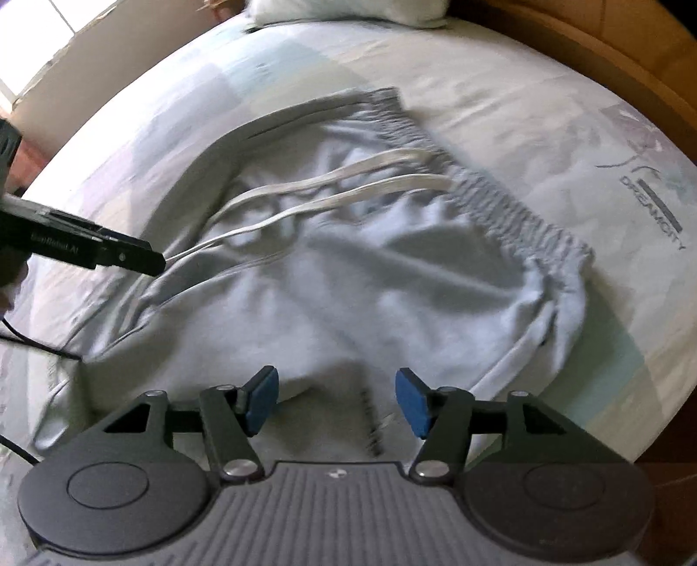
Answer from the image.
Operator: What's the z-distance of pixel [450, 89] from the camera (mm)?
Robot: 339 millimetres
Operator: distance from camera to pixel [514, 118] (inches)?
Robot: 11.6 inches
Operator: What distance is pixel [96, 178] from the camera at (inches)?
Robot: 21.2 inches
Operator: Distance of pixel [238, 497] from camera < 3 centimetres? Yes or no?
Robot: no
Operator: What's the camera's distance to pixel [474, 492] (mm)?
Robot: 48 millimetres
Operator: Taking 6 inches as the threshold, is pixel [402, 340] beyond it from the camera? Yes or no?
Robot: yes
